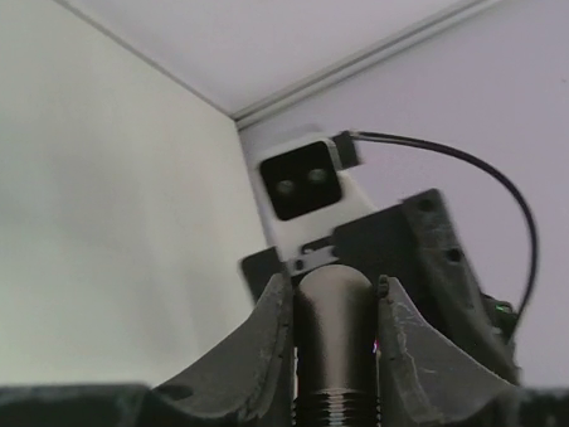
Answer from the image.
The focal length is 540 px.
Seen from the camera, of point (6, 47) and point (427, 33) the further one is point (427, 33).
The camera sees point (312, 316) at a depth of 0.126 m.
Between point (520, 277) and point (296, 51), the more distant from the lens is point (296, 51).
